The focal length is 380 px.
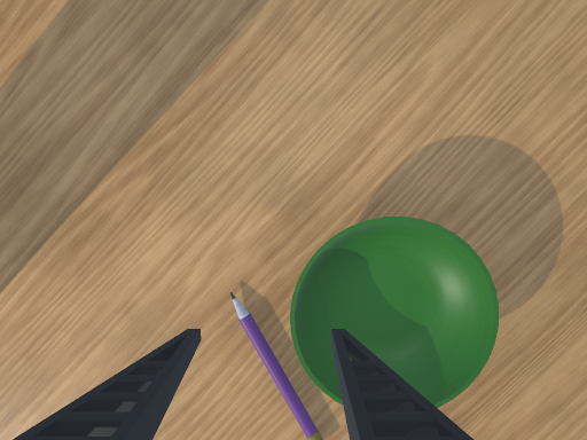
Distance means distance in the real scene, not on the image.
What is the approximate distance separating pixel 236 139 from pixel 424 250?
0.149 m

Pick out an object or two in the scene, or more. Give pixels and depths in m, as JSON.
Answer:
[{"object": "pen", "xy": [276, 371], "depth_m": 0.267}, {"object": "bowl", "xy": [398, 305], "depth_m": 0.266}]

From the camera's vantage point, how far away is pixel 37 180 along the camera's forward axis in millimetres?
266

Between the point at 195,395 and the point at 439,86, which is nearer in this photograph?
the point at 439,86

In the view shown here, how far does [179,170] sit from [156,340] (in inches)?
4.98

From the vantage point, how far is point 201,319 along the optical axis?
27.4 cm

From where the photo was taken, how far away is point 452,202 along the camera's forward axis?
0.262 m

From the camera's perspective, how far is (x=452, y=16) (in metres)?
0.250

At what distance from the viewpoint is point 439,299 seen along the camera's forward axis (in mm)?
262

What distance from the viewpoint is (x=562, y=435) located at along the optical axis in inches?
10.92

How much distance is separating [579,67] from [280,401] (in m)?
0.313

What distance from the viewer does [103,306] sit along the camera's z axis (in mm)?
274

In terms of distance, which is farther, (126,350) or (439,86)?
(126,350)

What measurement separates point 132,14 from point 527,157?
11.28 inches

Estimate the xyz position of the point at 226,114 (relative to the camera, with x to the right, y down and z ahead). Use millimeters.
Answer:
(-46, -73, 259)

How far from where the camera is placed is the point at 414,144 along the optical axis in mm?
258

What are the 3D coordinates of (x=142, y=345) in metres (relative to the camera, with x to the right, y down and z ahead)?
(-0.111, 0.093, 0.277)
